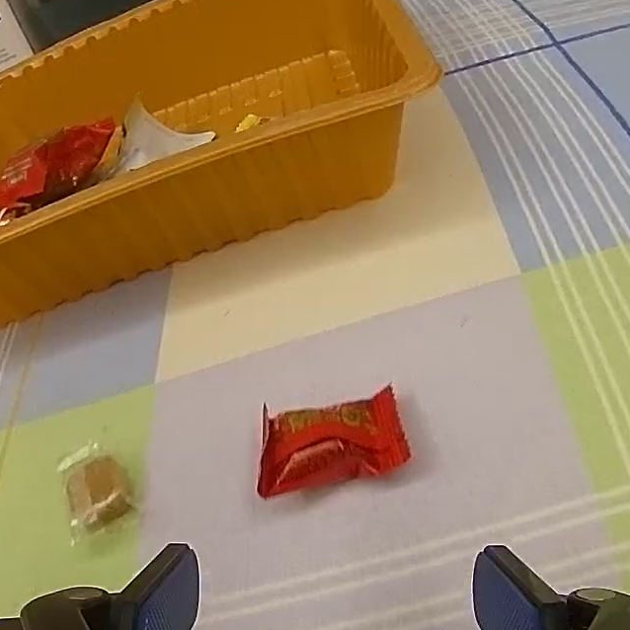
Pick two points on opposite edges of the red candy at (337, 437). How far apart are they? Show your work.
Physical size: about 4.5 cm
Edge pixels: (261, 453), (401, 425)
Size in pixels = sqrt((401 - 261)^2 + (453 - 425)^2) = 143 px
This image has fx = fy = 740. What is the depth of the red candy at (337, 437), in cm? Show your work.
Distance = focal length * physical size / size in pixels = 740 * 4.5 / 143 = 23.3 cm
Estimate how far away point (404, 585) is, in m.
0.204
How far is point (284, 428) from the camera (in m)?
0.233
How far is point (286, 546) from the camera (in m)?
0.224
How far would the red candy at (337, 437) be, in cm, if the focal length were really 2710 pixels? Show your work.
Distance = focal length * physical size / size in pixels = 2710 * 4.5 / 143 = 85.3 cm
